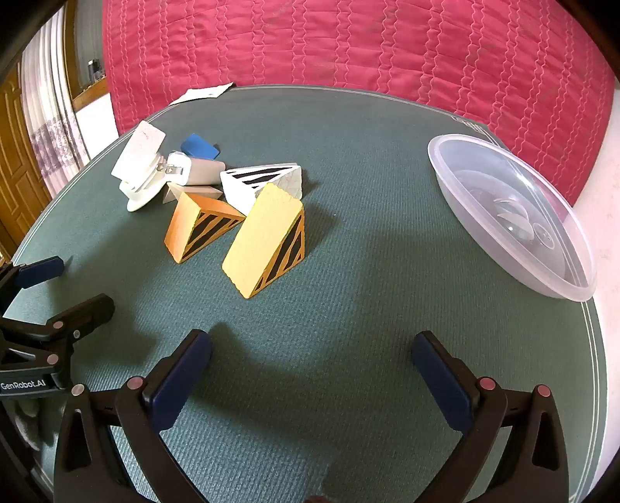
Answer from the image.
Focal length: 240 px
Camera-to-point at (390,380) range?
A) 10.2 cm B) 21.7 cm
A) 10.2 cm
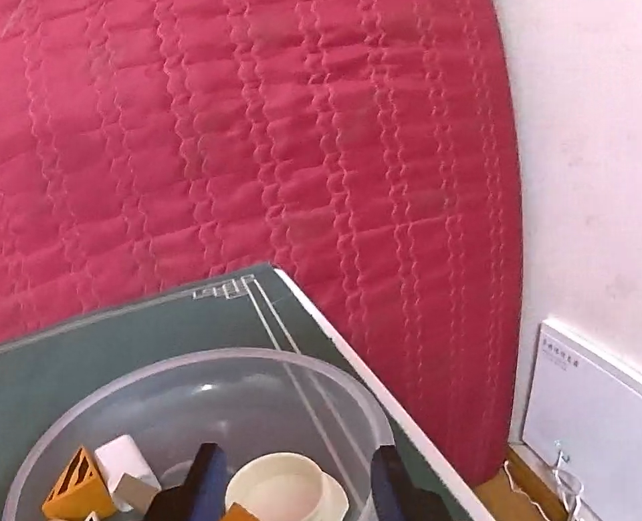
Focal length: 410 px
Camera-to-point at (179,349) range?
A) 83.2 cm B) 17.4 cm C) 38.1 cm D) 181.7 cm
C) 38.1 cm
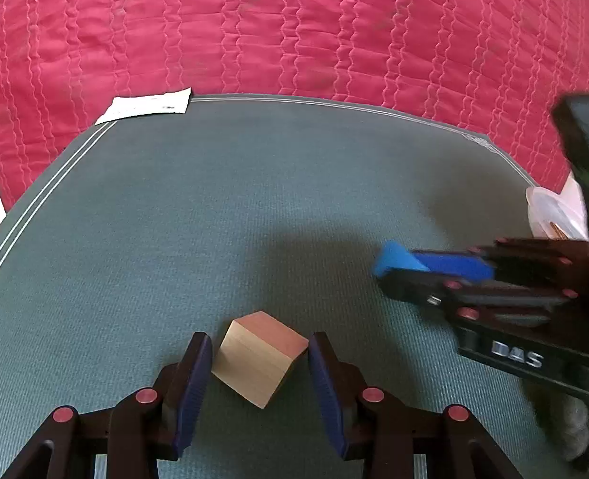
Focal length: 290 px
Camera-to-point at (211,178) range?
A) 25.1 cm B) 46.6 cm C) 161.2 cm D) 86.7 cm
A) 25.1 cm
